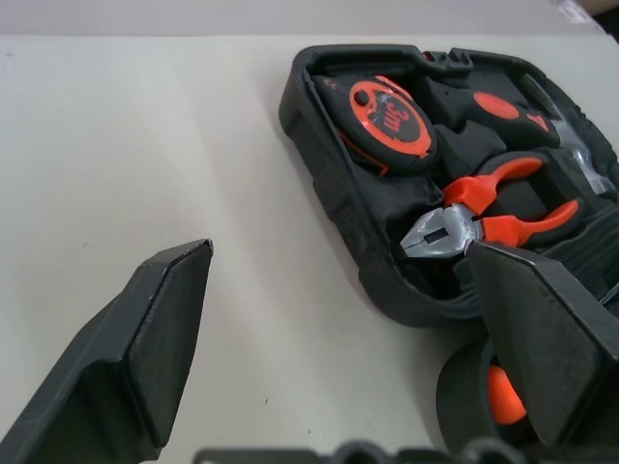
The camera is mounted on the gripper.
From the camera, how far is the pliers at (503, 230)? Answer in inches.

7.1 inches, roughly.

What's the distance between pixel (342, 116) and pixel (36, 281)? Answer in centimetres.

Roughly 13.4 centimetres.

